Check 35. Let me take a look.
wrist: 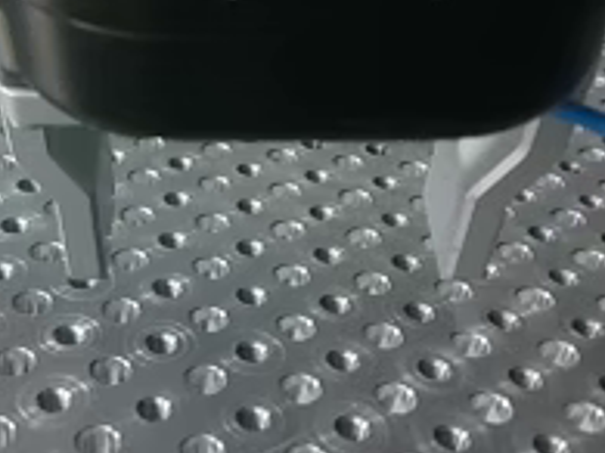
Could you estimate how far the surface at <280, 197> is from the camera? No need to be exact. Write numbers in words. ten inches
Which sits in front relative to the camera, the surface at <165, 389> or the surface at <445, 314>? the surface at <165, 389>
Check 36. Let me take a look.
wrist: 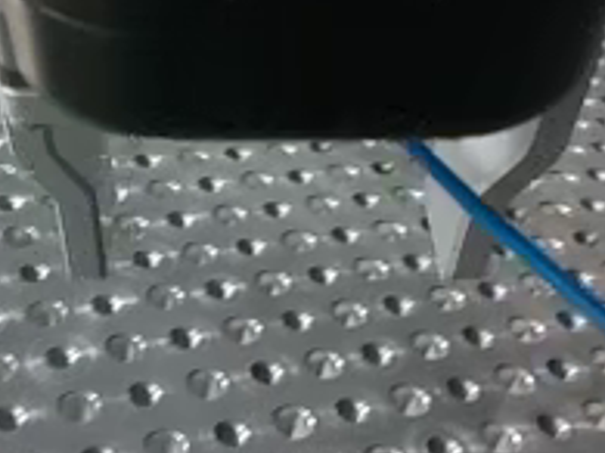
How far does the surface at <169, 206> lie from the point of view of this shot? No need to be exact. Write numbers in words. ten inches
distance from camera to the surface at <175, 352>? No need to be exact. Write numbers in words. eight inches
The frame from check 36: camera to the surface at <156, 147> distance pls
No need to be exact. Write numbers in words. eleven inches
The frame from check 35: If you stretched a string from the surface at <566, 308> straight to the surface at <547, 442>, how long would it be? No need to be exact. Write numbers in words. two inches
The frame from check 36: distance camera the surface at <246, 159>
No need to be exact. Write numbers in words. eleven inches
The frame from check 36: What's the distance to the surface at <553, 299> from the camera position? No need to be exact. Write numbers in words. ten inches
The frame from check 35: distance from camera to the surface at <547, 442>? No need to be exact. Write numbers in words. eight inches
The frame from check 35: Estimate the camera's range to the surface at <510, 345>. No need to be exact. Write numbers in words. nine inches
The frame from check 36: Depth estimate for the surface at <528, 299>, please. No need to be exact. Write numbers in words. ten inches
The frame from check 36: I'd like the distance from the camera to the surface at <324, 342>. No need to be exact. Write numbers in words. nine inches
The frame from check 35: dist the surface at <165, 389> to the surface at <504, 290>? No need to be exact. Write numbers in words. four inches
